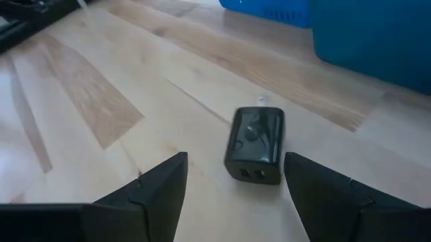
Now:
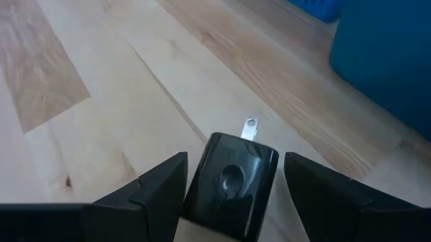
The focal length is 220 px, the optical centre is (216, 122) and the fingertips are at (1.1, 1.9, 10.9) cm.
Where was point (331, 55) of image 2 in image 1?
[315, 48]
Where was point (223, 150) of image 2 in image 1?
[246, 117]
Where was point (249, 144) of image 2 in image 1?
[262, 109]
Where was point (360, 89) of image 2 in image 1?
[343, 65]
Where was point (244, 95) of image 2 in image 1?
[256, 91]
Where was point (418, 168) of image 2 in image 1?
[404, 110]
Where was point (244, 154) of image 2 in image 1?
[260, 116]
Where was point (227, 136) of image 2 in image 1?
[246, 108]
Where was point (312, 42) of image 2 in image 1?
[299, 43]
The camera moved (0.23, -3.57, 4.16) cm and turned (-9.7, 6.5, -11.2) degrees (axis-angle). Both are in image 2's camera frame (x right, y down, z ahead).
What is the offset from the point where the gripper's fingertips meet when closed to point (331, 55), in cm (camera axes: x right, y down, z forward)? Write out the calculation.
Match in image 1: (315, 48)
Lens distortion: small
Corrected for the turn = (315, 48) rotated by (9.7, -6.5, 11.2) degrees = (308, 28)
Shift in y = 28 - 55 = -27 px
Pixels from centre = 28 - 122 = -94 px
Depth = (focal length * move down - pixels from centre * move ahead) / shift = (220 * (-3.57) - (-94) * 4.16) / (-27) = (-785.4 - (-391.04)) / (-27) = -394.36 / (-27) = 14.6 cm
Right of the camera = (x - centre x) * depth / focal length = (331 - 216) * 14.6 / 220 = 7.6 cm
Down from the camera = (y - centre y) * depth / focal length = (55 - 122) * 14.6 / 220 = -4.4 cm
Offset = (right, down, depth) - fingertips = (7.6, -4.4, 14.6) - (1.1, 1.9, 10.9) = (6.5, -6.3, 3.7) cm
Between the fingers? no
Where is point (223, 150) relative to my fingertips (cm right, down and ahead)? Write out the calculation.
Match in image 1: (246, 117)
Lens distortion: small
Corrected for the turn = (246, 117) rotated by (9.7, -6.5, 11.2) degrees = (225, 83)
Shift in y = 83 - 150 = -67 px
Pixels from centre = 83 - 122 = -39 px
Depth = (focal length * move down - pixels from centre * move ahead) / shift = (220 * (-3.57) - (-39) * 4.16) / (-67) = (-785.4 - (-162.24)) / (-67) = -623.16 / (-67) = 9.3 cm
Right of the camera = (x - centre x) * depth / focal length = (223 - 216) * 9.3 / 220 = 0.3 cm
Down from the camera = (y - centre y) * depth / focal length = (150 - 122) * 9.3 / 220 = 1.2 cm
Offset = (right, down, depth) - fingertips = (0.3, 1.2, 9.3) - (1.1, 1.9, 10.9) = (-0.8, -0.7, -1.6) cm
Between the fingers? maybe
